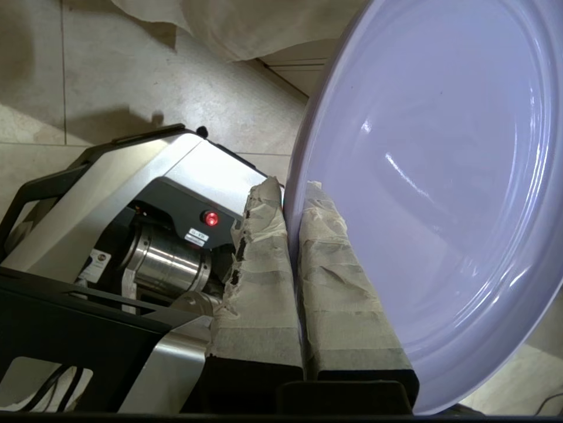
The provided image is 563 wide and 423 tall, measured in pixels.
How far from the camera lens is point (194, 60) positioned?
0.813m

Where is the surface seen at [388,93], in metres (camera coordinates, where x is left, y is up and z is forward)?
(-0.044, 0.048, 0.161)

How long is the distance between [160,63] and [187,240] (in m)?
0.392

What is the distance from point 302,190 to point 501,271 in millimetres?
135

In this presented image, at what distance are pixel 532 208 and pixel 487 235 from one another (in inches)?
1.02

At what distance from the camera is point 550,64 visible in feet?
0.602

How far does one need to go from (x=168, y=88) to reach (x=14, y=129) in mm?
315

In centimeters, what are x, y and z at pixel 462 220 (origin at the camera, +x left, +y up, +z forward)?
(-8.9, -0.5, 19.4)

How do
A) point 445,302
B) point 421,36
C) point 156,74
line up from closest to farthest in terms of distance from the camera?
point 421,36 < point 445,302 < point 156,74

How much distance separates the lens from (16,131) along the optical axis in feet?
2.327

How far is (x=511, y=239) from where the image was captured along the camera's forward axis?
20.2 cm

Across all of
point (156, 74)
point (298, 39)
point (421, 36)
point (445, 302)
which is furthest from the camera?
point (156, 74)

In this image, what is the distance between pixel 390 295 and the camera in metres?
0.183

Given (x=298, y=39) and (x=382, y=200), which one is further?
(x=298, y=39)

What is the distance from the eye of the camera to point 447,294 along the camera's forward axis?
196 mm

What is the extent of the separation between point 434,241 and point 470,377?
65 mm

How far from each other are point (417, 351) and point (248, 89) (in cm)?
79.6

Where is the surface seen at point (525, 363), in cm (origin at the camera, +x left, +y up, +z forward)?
(-123.7, -77.3, 200.1)

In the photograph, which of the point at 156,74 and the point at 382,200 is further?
the point at 156,74

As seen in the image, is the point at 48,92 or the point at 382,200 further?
the point at 48,92

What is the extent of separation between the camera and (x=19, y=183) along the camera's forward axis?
737 millimetres

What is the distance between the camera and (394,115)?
16.6 centimetres

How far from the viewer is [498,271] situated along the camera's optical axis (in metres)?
0.201
